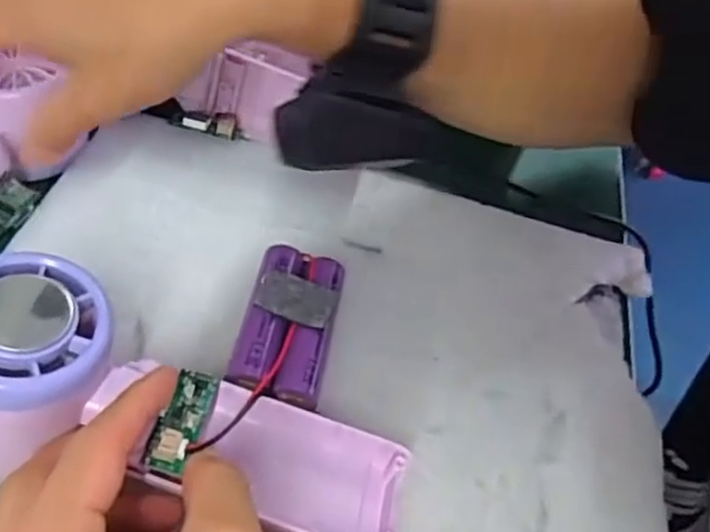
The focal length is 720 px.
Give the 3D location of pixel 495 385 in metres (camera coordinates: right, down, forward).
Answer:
(0.056, 0.047, 0.307)

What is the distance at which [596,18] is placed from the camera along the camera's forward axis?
328mm

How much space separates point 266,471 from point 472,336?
0.359ft

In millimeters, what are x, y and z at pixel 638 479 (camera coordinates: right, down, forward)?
(104, 78, 290)

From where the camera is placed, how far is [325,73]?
0.292m

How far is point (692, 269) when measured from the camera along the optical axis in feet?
1.486

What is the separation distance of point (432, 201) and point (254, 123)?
10.6cm

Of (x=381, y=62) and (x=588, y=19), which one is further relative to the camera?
(x=588, y=19)

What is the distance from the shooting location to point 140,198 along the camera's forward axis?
1.099 feet

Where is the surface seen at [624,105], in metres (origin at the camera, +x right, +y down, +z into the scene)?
(0.126, -0.076, 0.346)

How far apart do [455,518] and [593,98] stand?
195 millimetres

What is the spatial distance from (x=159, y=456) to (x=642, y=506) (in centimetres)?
17.5

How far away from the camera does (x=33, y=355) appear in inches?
8.62

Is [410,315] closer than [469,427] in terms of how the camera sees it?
No

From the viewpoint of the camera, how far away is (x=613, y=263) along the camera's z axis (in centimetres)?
36.8

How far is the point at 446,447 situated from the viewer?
0.288 meters

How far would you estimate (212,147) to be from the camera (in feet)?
1.179

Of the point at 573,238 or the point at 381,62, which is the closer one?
the point at 381,62

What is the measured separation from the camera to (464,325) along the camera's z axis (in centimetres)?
32.7

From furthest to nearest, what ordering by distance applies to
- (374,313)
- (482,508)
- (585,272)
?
1. (585,272)
2. (374,313)
3. (482,508)

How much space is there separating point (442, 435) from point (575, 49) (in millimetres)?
179

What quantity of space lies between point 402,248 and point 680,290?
0.676ft

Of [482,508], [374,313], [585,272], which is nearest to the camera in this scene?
[482,508]
